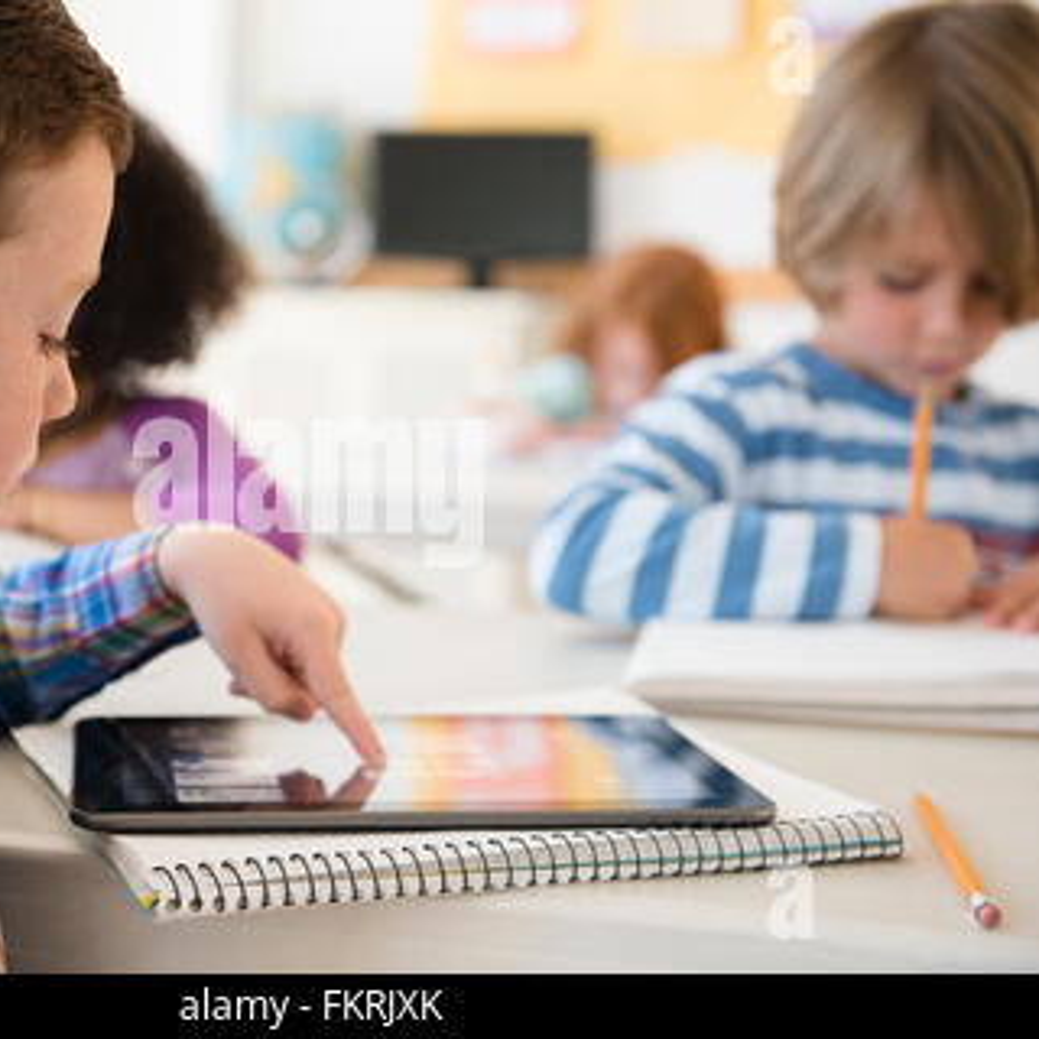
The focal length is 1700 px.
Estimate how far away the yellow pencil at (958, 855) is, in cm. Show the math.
Edges: (914, 796), (995, 928)
Real size across the line of sight ≈ 5.3 cm
Size in pixels = √((995 − 914)² + (928 − 796)²) = 155 px
Distance from the camera = focal length × real size ÷ size in pixels = 1700 × 5.3 ÷ 155 = 58.1 cm
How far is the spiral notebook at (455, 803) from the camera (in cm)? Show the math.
Edges: (70, 814), (890, 814)
Real size across the line of sight ≈ 26.7 cm
Size in pixels = 890 − 70 = 820 px
Distance from the camera = focal length × real size ÷ size in pixels = 1700 × 26.7 ÷ 820 = 55.4 cm
